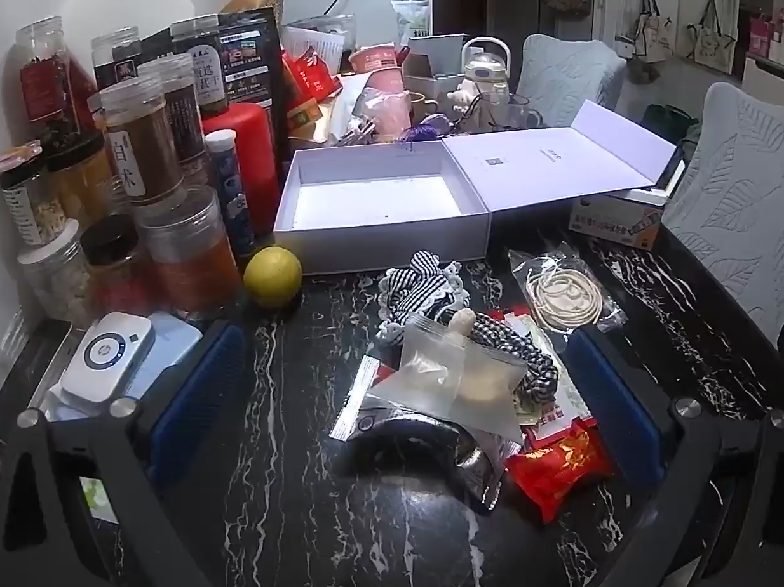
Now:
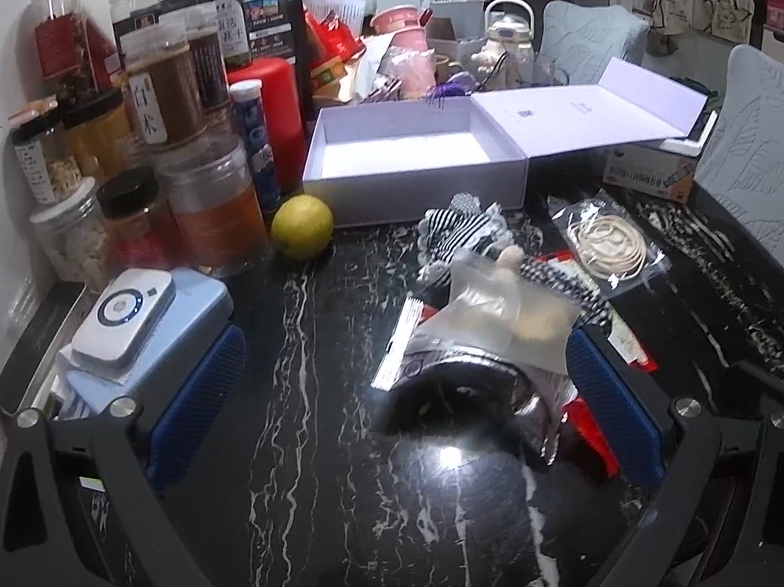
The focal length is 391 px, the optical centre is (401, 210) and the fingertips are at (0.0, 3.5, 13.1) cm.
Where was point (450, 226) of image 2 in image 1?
[409, 286]
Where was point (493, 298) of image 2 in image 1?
[438, 366]
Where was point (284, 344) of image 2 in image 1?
[254, 389]
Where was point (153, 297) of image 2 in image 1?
[135, 343]
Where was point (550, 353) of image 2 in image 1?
[492, 413]
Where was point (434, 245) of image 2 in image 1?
[393, 302]
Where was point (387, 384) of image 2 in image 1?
[343, 435]
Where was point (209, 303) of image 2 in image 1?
[187, 349]
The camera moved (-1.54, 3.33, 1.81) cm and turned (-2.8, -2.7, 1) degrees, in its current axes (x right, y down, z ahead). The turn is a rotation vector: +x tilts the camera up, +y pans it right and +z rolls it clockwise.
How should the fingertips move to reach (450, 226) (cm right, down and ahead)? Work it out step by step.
Same point in image 1: (409, 286)
Lens distortion: small
Without the rotation = (409, 286) rotated by (2.8, 2.7, -1) degrees = (428, 266)
Shift in y = 266 - 226 = 40 px
Pixels from centre = 266 - 210 = 56 px
Depth = (focal length * move down - pixels from centre * move ahead) / shift = (391 * 3.33 - 56 * 1.81) / 40 = (1302.03 - 101.36) / 40 = 1200.67 / 40 = 30.0 cm
Right of the camera = (x - centre x) * depth / focal length = (450 - 401) * 30.0 / 391 = 3.8 cm
Down from the camera = (y - centre y) * depth / focal length = (226 - 210) * 30.0 / 391 = 1.2 cm
Offset = (right, down, depth) - fingertips = (3.8, 1.2, 30.0) - (0.0, 3.5, 13.1) = (3.8, -2.3, 16.9) cm
If I closed now, would that point be between the fingertips? no
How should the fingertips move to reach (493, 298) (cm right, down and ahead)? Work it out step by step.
Same point in image 1: (438, 366)
Lens distortion: too large to triangulate
Depth: about 20.3 cm
Right of the camera: about 5.0 cm
Down from the camera: about 4.7 cm
Offset = (right, down, depth) - fingertips = (5.0, 4.7, 20.3) - (0.0, 3.5, 13.1) = (5.0, 1.2, 7.2) cm
If I closed now, would that point be between the fingertips? no
